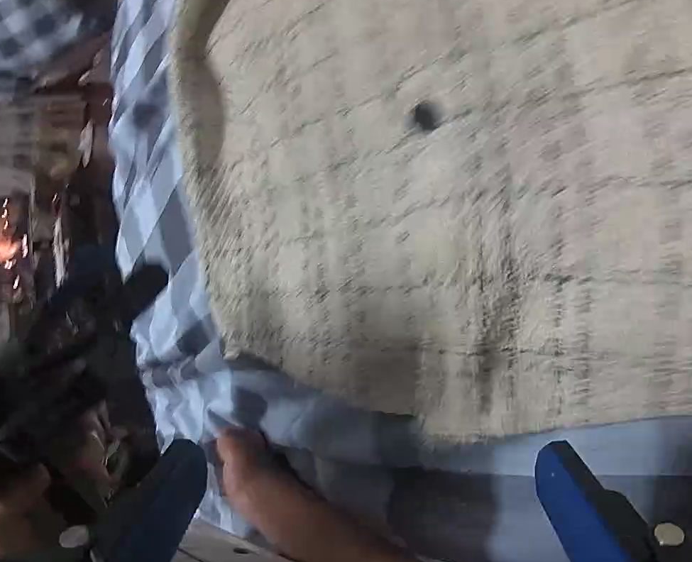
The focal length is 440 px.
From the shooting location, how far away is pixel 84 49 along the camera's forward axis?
1213 mm

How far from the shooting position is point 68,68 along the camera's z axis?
124.6 cm

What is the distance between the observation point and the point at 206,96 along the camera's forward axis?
0.311m

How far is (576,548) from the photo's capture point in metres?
0.079

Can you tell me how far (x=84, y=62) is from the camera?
1.275m
